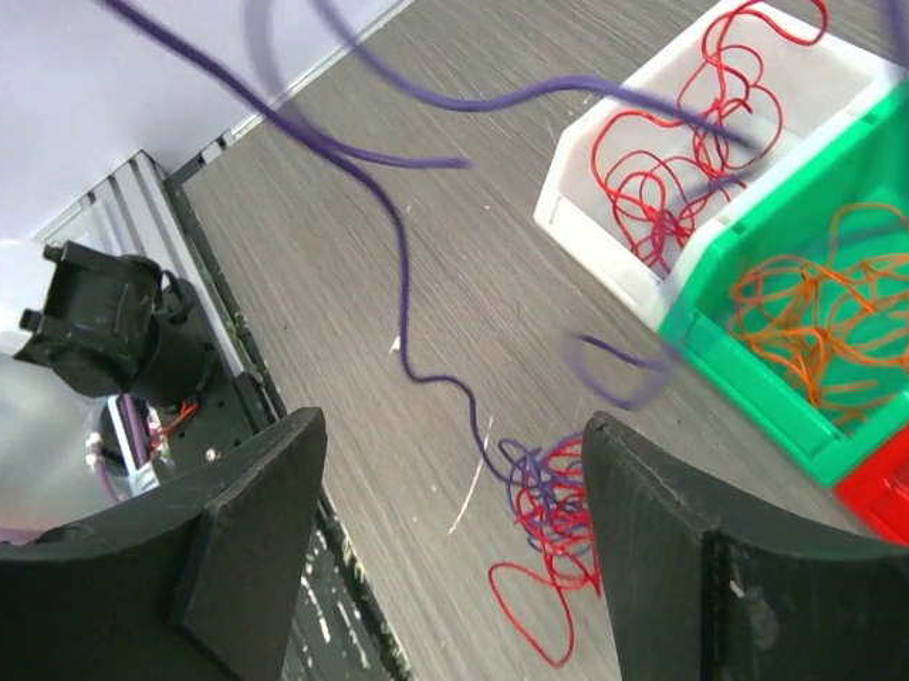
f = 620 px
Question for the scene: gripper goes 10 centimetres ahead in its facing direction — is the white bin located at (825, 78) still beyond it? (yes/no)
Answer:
yes
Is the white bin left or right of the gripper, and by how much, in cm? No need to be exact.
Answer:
Lining my fingers up with the white bin takes a sideways move of 21 centimetres right.
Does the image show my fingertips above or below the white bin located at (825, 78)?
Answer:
The fingertips appear below the white bin located at (825, 78) in the image.
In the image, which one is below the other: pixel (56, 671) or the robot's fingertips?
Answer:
Pixel (56, 671) appears below the robot's fingertips in the image.
